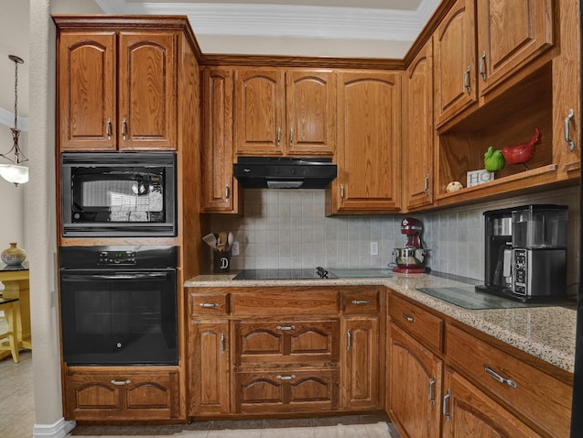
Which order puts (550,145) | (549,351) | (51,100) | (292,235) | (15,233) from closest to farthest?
(549,351)
(550,145)
(51,100)
(292,235)
(15,233)

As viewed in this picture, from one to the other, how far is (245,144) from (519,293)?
1.87m

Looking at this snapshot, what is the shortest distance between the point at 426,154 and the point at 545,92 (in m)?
0.71

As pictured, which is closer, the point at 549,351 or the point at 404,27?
the point at 549,351

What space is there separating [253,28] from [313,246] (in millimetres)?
1960

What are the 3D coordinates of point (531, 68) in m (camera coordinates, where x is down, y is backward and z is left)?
(-0.57, -1.15, -0.90)

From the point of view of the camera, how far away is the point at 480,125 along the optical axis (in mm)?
1799

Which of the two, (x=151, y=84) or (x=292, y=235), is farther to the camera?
(x=292, y=235)

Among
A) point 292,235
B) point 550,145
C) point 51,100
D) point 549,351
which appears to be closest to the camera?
point 549,351

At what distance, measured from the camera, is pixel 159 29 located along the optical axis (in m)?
1.91

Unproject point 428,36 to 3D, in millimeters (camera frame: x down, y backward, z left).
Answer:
(-1161, -1944, -873)

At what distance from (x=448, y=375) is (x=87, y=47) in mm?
2652

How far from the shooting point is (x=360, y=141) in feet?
7.67

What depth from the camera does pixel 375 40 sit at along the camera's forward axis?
2727 mm

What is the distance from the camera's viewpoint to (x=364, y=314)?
6.62ft

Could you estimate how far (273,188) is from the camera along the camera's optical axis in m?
2.58

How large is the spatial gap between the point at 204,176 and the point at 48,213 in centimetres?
97

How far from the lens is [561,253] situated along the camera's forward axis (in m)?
1.26

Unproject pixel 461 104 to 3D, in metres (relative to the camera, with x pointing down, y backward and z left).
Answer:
(-0.59, -1.59, -0.88)

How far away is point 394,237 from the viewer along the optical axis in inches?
107

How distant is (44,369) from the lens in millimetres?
1836

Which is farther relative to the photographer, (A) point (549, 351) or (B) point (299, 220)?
(B) point (299, 220)

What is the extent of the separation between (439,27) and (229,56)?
1.42 meters
